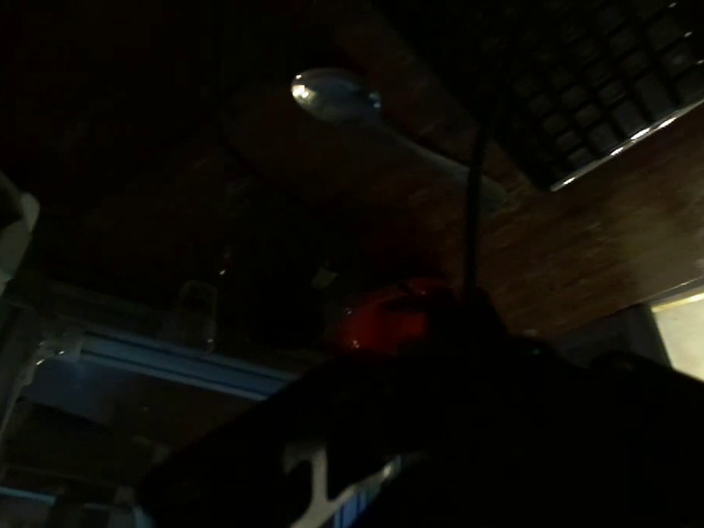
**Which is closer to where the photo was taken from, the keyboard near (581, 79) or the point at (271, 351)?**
the keyboard near (581, 79)

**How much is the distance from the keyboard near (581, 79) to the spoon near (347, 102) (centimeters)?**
about 14.5 cm

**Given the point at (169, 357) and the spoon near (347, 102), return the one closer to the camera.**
the spoon near (347, 102)

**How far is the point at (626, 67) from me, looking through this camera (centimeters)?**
about 33.6 cm

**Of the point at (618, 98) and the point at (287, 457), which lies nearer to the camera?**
the point at (287, 457)

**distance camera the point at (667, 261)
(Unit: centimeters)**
about 49.9 cm

